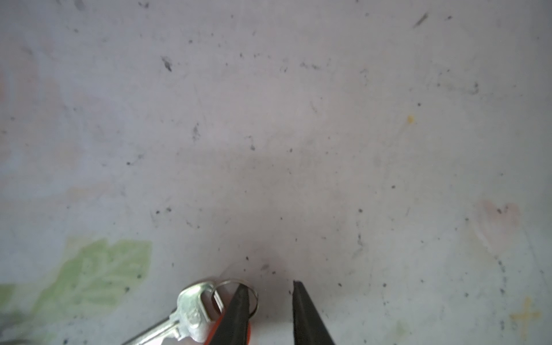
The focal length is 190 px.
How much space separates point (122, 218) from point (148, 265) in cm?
2.3

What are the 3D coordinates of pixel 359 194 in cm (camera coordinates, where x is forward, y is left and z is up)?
(10.6, -4.9, -0.6)

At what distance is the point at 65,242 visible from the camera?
3.35 inches

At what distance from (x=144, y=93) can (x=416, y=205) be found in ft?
0.497

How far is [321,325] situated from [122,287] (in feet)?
0.295

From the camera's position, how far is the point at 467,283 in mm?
121

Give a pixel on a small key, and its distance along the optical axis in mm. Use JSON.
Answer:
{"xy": [194, 310], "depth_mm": 92}

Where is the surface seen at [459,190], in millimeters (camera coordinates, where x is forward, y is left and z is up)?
(116, -113, -4)

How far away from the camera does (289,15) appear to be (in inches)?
3.73

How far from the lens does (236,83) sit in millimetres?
93

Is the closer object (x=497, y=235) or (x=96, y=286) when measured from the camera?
(x=96, y=286)

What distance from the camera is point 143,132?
8.8 centimetres

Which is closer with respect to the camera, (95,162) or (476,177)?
(95,162)

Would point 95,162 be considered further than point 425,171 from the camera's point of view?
No

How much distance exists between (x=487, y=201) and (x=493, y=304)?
0.064 m

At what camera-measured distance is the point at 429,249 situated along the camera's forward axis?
0.377 feet

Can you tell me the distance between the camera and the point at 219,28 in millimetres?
90

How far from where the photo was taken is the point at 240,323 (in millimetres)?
66
